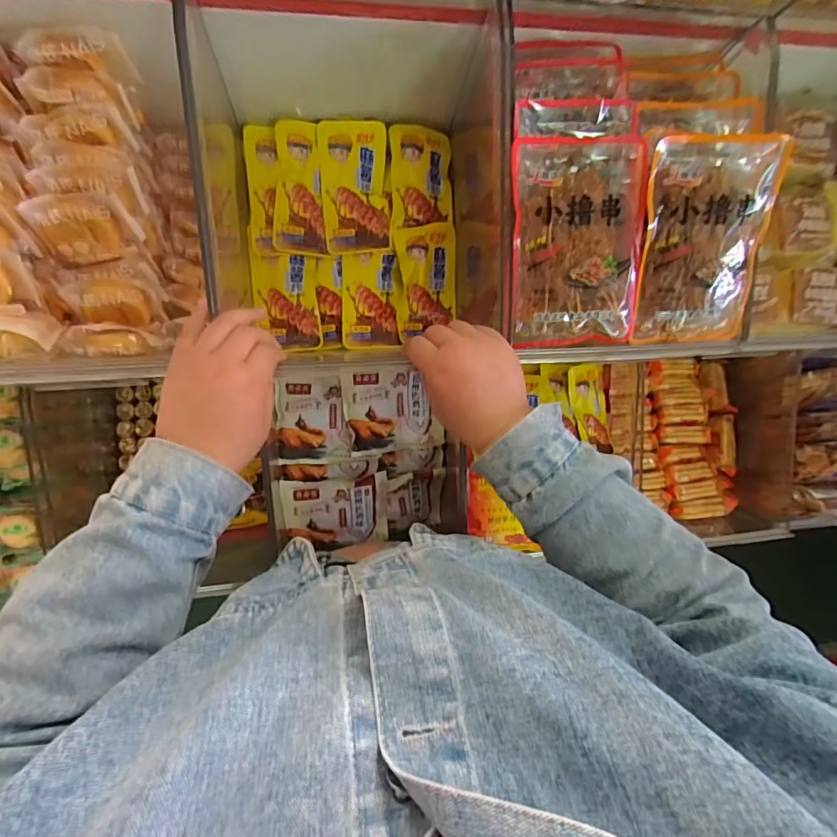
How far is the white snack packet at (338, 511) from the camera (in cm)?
65.3
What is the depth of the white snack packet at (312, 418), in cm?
63.7
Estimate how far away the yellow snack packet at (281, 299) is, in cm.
52.3
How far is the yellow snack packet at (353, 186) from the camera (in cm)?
51.4
